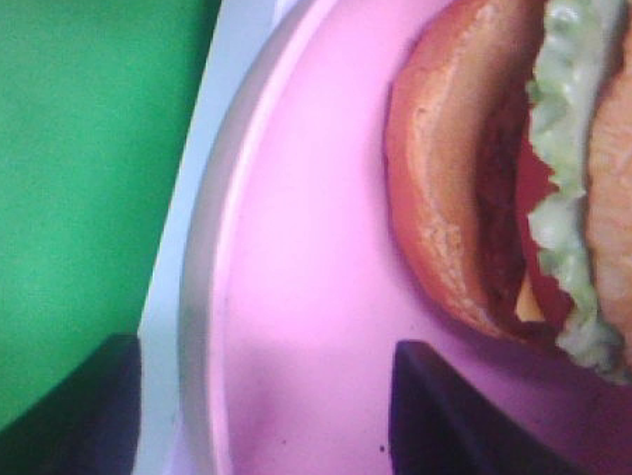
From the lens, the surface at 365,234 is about 18.2 cm away.
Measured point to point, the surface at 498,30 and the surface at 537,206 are 5.0 cm apart.
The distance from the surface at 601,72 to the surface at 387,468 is 11.4 cm.
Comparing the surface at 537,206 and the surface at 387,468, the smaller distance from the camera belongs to the surface at 537,206.
